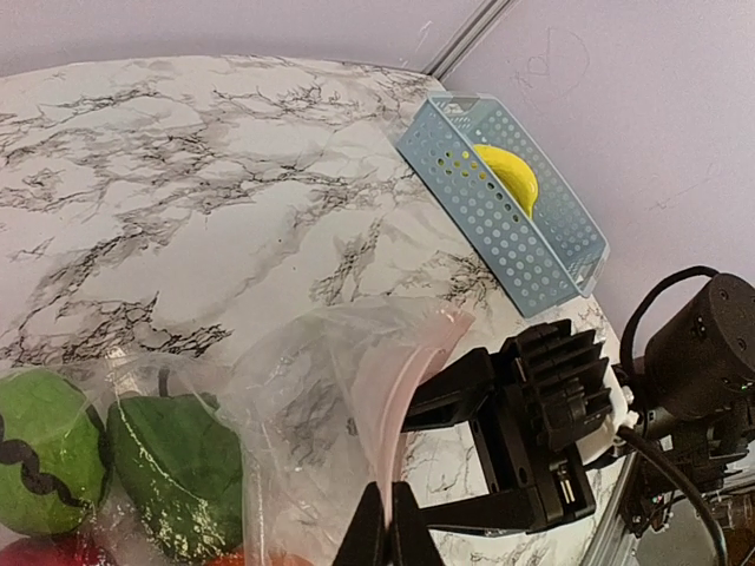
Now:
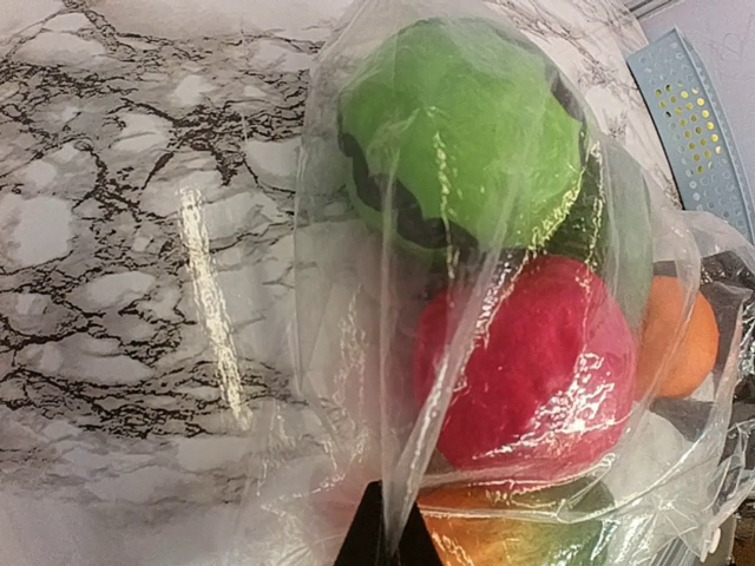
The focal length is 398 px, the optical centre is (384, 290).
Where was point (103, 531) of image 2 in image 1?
out of view
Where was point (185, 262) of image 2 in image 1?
out of view
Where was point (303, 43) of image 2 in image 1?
[1, 351]
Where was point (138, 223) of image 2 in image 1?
out of view
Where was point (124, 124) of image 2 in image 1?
out of view
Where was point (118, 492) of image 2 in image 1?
out of view
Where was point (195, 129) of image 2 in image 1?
out of view
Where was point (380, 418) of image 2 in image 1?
out of view
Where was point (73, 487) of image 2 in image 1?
out of view
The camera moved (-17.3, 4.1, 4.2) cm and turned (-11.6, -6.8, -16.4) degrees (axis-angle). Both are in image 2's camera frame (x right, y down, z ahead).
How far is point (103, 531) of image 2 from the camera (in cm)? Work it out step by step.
Match in image 1: out of view, so can't triangulate
Depth by eye ≈ 8.2 cm
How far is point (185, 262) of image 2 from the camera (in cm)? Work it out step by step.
Match in image 1: out of view, so can't triangulate
Depth by eye ≈ 11.0 cm
